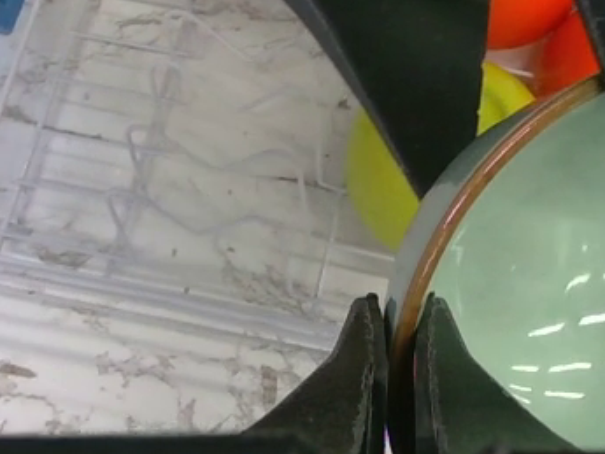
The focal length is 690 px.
Between the surface at (x=248, y=135) and the surface at (x=528, y=16), the one lying at greater depth is the surface at (x=248, y=135).
From where the picture was taken, the surface at (x=507, y=218) is about 16.3 cm away.
The distance from the camera to the surface at (x=276, y=174) is 40.2 cm.
From the camera's viewpoint, the farther of the surface at (x=323, y=425) and the surface at (x=576, y=390) is the surface at (x=576, y=390).
The surface at (x=11, y=6) has a depth from the camera of 43.6 cm.
The surface at (x=528, y=16) and the surface at (x=507, y=218) sit about 22.7 cm from each other.
